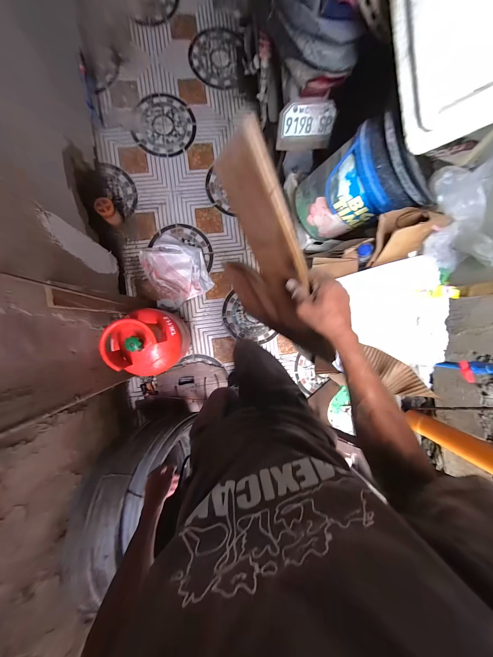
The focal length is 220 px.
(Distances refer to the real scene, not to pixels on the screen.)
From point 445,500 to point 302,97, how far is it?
1.125 metres

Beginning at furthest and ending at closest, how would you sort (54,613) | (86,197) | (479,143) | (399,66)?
(86,197) → (54,613) → (479,143) → (399,66)

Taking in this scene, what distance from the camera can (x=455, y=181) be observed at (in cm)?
54.8

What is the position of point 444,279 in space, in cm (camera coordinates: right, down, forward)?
(57.8, -14.2, 65.8)

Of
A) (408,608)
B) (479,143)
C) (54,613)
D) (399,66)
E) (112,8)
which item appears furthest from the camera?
(112,8)

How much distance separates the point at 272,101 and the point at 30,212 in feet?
3.532

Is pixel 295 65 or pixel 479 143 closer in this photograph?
pixel 479 143

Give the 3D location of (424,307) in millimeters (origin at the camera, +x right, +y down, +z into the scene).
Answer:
(540, -62, 681)

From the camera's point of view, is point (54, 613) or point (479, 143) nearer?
point (479, 143)

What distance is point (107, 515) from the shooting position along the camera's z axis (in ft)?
2.416

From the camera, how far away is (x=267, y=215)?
35.2cm

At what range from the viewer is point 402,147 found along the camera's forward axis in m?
0.519

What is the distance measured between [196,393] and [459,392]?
1.182 metres

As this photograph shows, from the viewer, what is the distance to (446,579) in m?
0.161

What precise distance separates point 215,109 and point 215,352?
1471mm

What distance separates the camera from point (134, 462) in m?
0.849

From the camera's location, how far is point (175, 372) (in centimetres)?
129.5

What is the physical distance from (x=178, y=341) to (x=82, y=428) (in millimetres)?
483

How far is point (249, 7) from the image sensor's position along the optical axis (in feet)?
3.487

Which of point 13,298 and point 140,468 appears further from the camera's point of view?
point 140,468

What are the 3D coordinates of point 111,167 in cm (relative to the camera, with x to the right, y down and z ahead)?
(-77.0, -91.6, 128.2)

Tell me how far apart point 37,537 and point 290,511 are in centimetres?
80.8

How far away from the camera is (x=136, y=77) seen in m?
1.309
